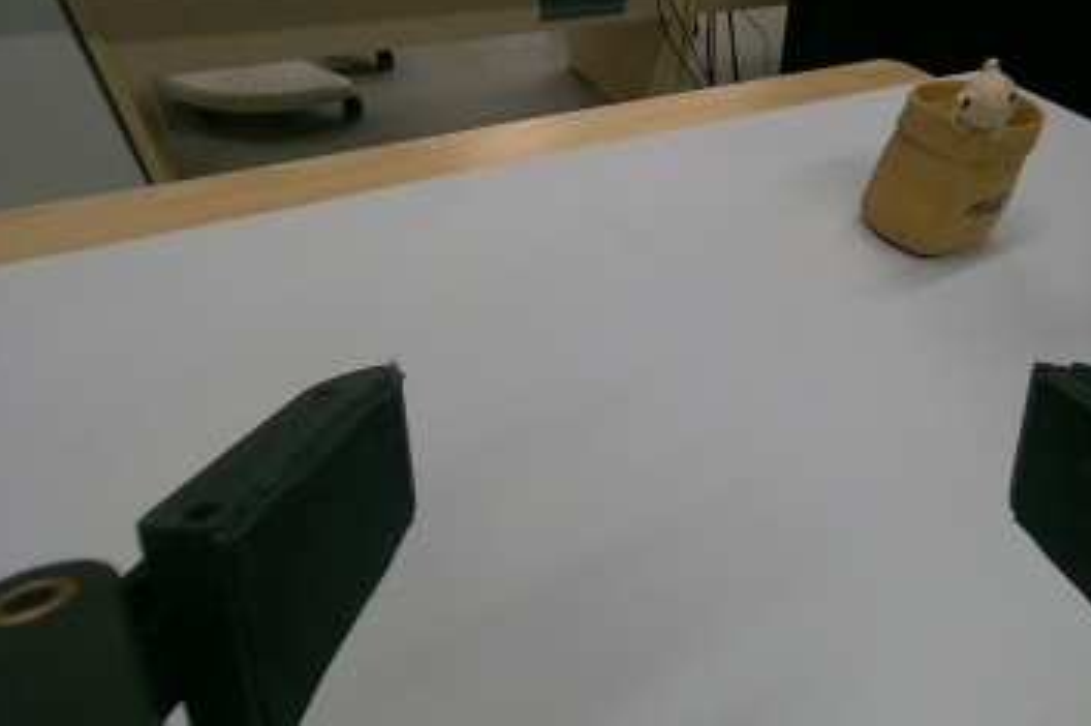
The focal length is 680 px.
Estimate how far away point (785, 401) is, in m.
0.29
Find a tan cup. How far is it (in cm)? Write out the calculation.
Location: (940, 187)
Edge pixels: (892, 137), (1010, 193)
Apparent size = √((1010 - 892)² + (193 - 137)²) = 131 px
Actual size ≈ 7.1 cm
Distance from the camera = focal length · actual size / apparent size = 680 · 7.1 / 131 = 36.9 cm
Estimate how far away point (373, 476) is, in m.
0.08
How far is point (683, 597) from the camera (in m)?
0.22
